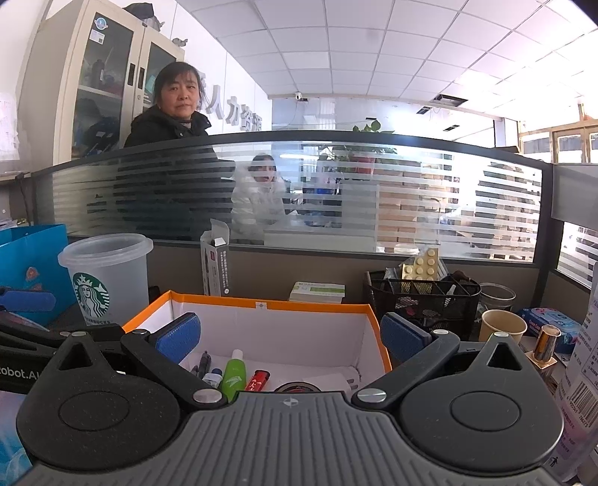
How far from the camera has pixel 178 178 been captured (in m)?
0.53

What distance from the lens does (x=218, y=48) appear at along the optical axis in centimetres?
244.2

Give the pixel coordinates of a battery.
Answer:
(546,342)

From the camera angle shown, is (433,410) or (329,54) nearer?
(433,410)

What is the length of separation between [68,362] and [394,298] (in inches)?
15.91

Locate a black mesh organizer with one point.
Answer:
(422,300)

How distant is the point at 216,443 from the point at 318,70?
13.609 ft

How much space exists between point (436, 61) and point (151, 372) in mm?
3798

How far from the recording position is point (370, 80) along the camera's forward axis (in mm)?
3486

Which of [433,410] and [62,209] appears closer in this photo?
[433,410]

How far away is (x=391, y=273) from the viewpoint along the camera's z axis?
45.5 cm

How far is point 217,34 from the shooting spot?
2.25m

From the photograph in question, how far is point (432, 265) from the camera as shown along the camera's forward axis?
0.46 meters

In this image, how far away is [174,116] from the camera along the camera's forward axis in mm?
823

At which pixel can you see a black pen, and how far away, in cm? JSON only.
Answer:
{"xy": [204, 364], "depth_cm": 35.8}

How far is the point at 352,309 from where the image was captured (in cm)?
34.5

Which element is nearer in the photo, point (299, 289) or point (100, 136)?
point (299, 289)

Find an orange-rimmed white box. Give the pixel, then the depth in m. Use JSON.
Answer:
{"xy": [268, 307], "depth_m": 0.359}

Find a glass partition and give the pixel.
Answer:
(299,194)

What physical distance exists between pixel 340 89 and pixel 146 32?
3.84 metres

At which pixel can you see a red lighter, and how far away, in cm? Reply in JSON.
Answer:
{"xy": [258, 379], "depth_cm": 30.2}

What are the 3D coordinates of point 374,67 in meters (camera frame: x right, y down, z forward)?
(1.149, -2.416, 3.020)

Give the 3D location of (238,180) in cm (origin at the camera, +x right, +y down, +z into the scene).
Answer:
(-9.4, -12.8, 51.3)
